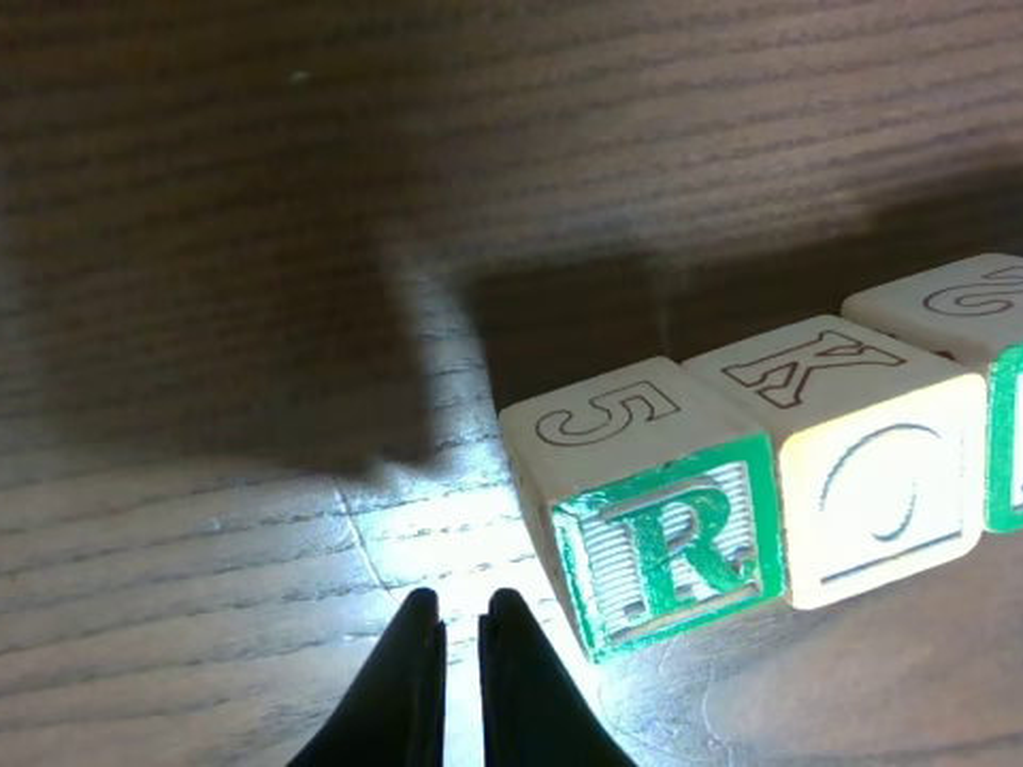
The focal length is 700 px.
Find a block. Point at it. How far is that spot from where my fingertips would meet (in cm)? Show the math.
Where the fingertips would meet: at (449, 629), depth ~ 9.5 cm
Block: at (638, 457), depth ~ 8.8 cm
Ahead = object depth - fingertip depth = 8.8 - 9.5 = -0.7 cm
Right of the fingertips ~ 2.4 cm
Down from the fingertips ~ -2.5 cm
Distance = sqrt(ahead**2 + right**2 + down**2) = sqrt((-0.7)**2 + 2.4**2 + (-2.5)**2) = 3.5 cm
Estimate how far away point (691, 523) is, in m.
0.09
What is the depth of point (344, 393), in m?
0.11
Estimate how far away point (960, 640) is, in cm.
15.0
